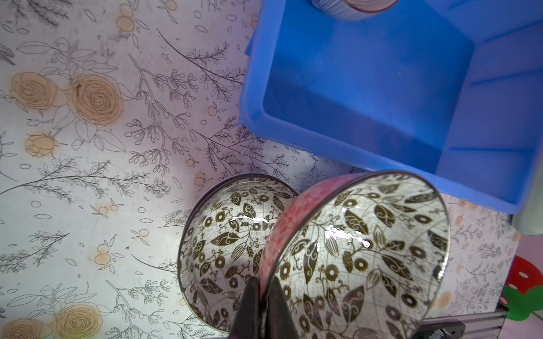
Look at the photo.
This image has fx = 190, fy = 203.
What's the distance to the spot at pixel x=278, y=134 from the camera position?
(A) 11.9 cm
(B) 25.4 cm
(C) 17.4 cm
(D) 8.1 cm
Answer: (A) 11.9 cm
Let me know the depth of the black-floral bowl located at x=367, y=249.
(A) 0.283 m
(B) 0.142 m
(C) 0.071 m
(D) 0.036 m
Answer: (B) 0.142 m
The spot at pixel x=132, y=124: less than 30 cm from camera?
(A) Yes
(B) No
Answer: (A) Yes
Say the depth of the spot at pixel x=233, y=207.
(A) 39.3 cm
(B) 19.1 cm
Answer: (B) 19.1 cm
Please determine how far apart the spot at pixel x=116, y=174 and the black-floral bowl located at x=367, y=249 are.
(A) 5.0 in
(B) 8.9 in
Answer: (B) 8.9 in
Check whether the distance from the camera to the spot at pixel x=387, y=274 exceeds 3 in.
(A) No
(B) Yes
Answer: (B) Yes
